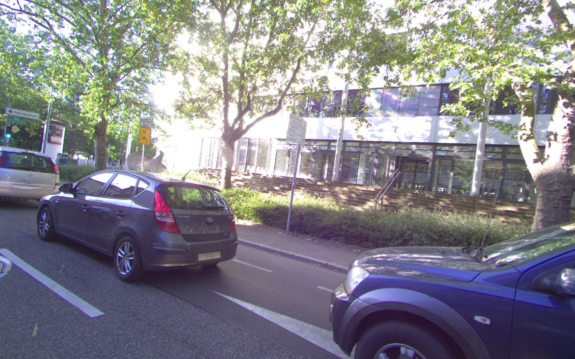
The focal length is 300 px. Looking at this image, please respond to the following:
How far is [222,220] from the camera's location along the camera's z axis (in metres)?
4.66

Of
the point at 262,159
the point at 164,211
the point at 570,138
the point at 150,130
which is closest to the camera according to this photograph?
the point at 164,211

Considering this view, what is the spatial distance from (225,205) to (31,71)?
45813mm

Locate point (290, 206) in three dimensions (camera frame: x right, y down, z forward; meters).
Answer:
(0.05, 0.58, 9.41)

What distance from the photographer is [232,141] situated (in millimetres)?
11826

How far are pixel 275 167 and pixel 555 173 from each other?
20610 mm

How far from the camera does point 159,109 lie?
773 inches

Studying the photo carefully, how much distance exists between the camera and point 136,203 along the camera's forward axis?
4.09 metres

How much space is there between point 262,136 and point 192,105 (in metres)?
15.0

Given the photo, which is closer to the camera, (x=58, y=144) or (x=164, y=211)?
(x=164, y=211)

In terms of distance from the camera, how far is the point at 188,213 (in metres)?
4.14

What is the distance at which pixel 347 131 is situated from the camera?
22.3 m

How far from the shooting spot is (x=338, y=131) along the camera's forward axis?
1844 cm

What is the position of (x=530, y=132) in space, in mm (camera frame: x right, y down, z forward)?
(6217, -1353, 7611)

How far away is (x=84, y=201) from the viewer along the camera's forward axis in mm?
4689

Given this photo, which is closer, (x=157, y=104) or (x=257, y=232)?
(x=257, y=232)

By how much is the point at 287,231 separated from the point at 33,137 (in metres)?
56.2

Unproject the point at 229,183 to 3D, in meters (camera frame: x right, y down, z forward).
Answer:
(-2.38, -0.17, 11.89)

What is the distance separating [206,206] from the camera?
4.53 metres

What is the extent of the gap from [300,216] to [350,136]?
552 inches

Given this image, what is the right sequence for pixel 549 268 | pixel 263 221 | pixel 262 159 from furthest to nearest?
pixel 262 159
pixel 263 221
pixel 549 268

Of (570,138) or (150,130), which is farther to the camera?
(150,130)

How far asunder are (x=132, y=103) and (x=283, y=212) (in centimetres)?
1380
